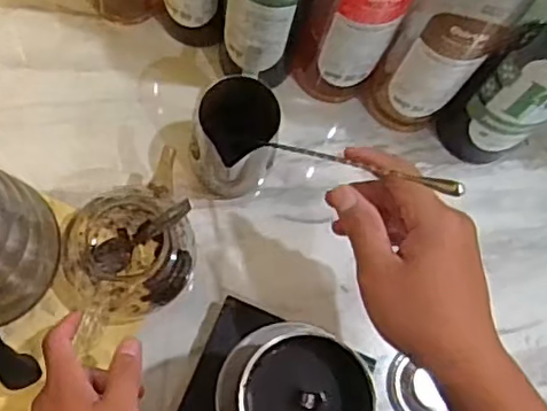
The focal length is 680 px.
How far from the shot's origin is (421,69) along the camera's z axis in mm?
546

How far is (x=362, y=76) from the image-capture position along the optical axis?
1.971 ft

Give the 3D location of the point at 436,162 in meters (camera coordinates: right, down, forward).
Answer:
(0.145, -0.039, 0.642)

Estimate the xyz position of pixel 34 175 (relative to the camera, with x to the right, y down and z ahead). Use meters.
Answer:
(-0.214, -0.027, 0.587)

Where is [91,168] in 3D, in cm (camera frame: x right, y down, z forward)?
(-16.5, -3.4, 59.7)

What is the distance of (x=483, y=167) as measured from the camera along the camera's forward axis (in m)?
0.65

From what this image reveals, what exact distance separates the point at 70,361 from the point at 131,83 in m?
0.28

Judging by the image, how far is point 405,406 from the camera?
0.58 m

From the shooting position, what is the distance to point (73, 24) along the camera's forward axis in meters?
0.63

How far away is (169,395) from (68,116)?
26.5cm

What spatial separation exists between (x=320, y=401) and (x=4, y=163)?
1.190ft

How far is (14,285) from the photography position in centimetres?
51.4

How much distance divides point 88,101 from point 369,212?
12.31 inches

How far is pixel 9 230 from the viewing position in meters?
0.48

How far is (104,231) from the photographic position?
0.57 metres

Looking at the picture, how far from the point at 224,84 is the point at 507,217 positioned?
0.939ft

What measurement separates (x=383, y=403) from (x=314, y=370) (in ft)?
0.64

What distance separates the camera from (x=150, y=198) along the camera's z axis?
22.39 inches
